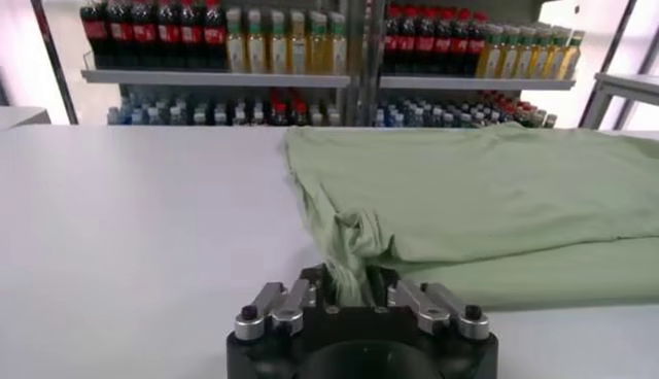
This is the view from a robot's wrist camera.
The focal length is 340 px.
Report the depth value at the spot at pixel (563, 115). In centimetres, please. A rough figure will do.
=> I'd estimate 212cm.
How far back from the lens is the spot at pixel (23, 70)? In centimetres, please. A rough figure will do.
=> Close to 157cm.
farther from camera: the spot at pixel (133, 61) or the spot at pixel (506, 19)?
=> The spot at pixel (506, 19) is deeper.
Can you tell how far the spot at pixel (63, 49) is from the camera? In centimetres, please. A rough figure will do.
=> I'd say 119cm.
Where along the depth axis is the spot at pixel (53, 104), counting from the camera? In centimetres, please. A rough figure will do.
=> It's roughly 164cm from the lens.
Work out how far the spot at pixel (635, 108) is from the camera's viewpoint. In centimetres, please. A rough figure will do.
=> 220cm.
